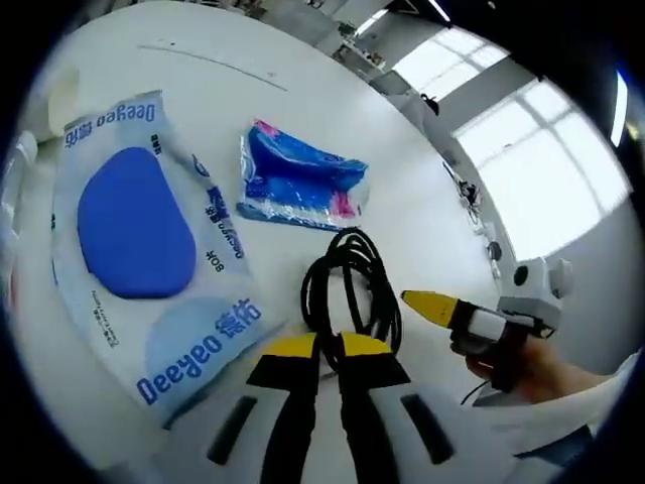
Could you estimate how far pixel x=201, y=389 is from the camera in cm? Digits only. 8.3
Can you tell if the white table seen at x=423, y=203 is closer to the camera than pixel x=212, y=96? True or false? false
Need the farther of the small blue packet seen at x=302, y=176 and pixel x=296, y=137 from the camera. pixel x=296, y=137
Which is the more faraway one, pixel x=428, y=192 or pixel x=360, y=67? pixel x=360, y=67
